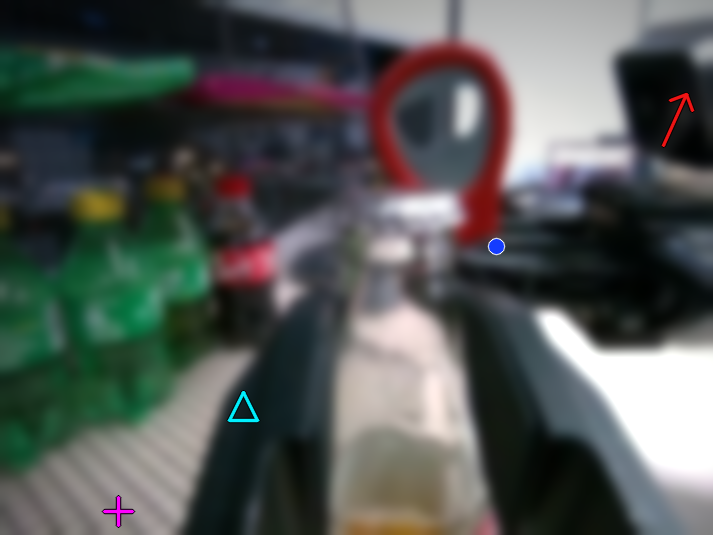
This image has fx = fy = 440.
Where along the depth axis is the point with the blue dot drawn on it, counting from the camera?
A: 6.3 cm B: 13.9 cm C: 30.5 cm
B

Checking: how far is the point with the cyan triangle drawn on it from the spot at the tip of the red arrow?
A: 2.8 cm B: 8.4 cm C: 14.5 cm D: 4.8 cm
C

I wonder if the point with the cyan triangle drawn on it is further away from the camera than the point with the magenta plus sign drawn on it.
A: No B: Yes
A

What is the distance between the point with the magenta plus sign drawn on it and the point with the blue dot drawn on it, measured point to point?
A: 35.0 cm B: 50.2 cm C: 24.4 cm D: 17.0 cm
C

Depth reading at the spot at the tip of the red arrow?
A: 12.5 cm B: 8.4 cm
A

